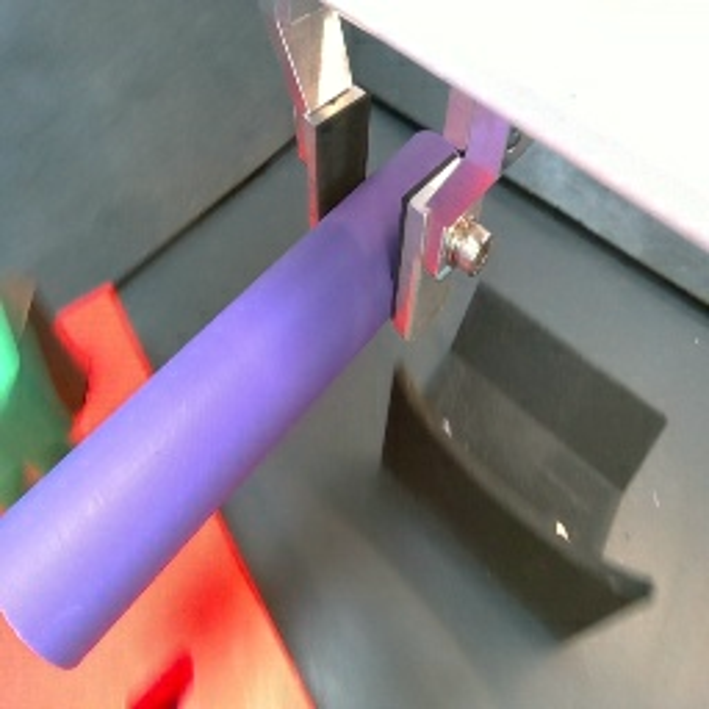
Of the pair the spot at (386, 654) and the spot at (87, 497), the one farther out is the spot at (386, 654).
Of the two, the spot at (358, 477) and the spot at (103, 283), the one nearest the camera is the spot at (358, 477).
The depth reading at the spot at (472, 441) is 262 millimetres.
